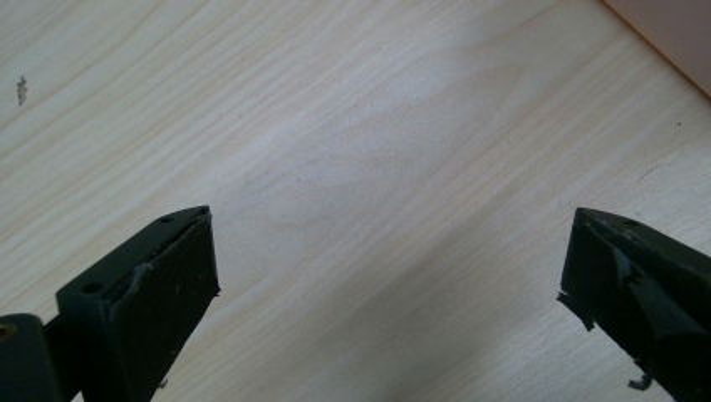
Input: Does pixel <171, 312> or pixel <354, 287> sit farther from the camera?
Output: pixel <354, 287>
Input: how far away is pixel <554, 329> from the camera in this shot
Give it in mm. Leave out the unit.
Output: 126
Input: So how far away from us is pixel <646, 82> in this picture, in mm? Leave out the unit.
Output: 132
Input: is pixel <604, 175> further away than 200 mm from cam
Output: No.
